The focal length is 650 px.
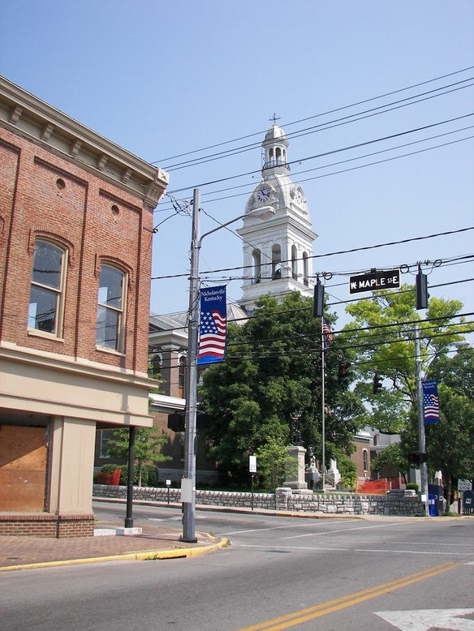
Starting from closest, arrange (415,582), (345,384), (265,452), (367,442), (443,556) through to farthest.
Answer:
(415,582) → (443,556) → (265,452) → (345,384) → (367,442)

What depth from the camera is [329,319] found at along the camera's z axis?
47.3 m

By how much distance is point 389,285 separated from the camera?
1728cm

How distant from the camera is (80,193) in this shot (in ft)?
58.5

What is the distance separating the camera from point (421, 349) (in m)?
47.8

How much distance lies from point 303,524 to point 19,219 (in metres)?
16.5

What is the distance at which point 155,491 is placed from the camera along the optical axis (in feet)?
116

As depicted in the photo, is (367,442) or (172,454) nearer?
(172,454)

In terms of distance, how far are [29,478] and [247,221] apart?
6473cm

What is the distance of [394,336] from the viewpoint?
46.1m

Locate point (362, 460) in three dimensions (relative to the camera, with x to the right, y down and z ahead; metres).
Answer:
(14.47, 16.71, 74.94)

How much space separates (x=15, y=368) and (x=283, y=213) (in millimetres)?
60800

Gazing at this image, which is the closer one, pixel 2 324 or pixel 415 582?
pixel 415 582

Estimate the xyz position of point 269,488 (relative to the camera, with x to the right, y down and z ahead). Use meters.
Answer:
(1.94, 10.48, 39.28)

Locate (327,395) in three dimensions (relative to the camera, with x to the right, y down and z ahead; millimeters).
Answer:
(6421, 5673, 46094)

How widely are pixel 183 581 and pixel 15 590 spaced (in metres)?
2.51

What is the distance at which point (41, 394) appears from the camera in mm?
15617

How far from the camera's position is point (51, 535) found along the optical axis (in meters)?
15.7

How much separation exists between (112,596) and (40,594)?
38.9 inches

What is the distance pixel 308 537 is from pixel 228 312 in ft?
157

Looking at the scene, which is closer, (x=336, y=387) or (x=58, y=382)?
(x=58, y=382)

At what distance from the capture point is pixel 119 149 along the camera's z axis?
18.6 metres

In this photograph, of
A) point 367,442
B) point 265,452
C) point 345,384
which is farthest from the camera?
point 367,442
